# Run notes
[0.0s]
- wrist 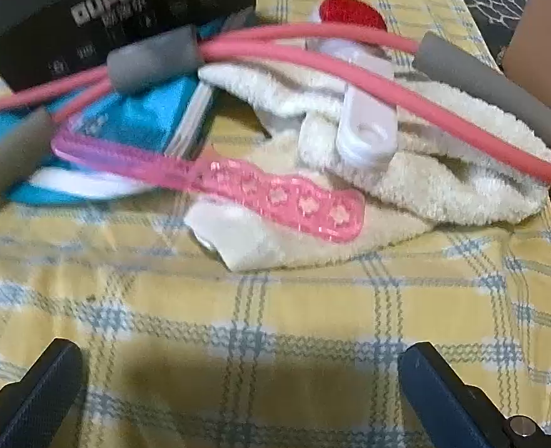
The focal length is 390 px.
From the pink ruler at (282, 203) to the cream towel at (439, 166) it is 7.7 cm.
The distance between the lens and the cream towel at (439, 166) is 16.9 cm.
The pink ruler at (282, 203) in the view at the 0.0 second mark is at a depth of 16.8 cm.
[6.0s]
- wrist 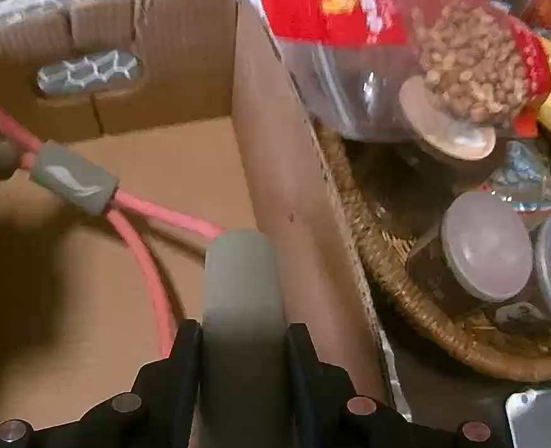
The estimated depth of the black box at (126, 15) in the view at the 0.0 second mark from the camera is 20.8 cm.
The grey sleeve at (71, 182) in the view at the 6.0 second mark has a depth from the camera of 21.8 cm.
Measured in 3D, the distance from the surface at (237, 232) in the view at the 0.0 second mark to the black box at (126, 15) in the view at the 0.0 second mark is 16.5 cm.
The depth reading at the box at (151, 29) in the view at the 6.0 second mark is 24.6 cm.
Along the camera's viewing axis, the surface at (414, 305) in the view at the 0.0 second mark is 12.6 cm out.
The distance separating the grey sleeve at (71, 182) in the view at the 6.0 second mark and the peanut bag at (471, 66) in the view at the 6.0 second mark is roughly 29.5 cm.
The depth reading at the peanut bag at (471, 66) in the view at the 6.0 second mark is 24.9 cm.
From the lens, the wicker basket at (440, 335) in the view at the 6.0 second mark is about 21.5 cm away.
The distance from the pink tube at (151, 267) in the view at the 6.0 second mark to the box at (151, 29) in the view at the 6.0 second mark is 17.2 cm.
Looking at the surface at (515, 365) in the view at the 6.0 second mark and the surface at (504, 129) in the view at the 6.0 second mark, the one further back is the surface at (504, 129) in the view at the 6.0 second mark.
